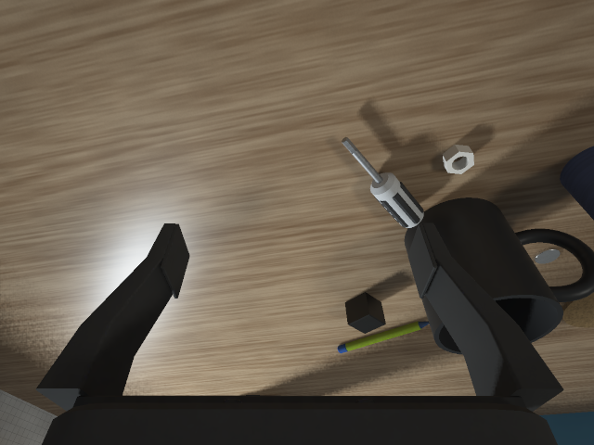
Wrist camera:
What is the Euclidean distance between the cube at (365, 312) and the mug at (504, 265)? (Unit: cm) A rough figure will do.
14 cm
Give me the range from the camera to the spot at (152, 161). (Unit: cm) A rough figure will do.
22 cm
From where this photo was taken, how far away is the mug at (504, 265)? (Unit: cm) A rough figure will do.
21 cm
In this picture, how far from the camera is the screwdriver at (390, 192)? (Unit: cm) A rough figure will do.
22 cm
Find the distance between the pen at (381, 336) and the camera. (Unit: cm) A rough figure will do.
38 cm
